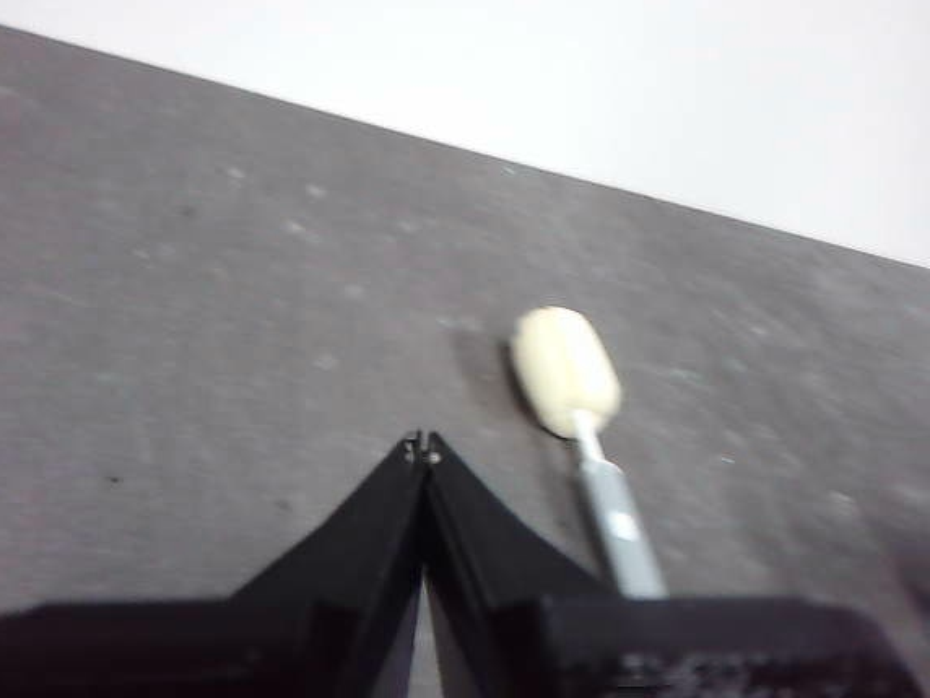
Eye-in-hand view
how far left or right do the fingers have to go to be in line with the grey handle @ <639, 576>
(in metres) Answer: 0.100 m to the right to line up with the grey handle @ <639, 576>.
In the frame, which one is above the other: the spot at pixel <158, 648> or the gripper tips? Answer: In the frame, the gripper tips are above the spot at pixel <158, 648>.
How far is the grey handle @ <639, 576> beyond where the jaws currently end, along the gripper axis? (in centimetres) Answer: 16.0 cm or so.
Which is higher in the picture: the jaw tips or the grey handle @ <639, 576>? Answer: The jaw tips are higher in the picture.
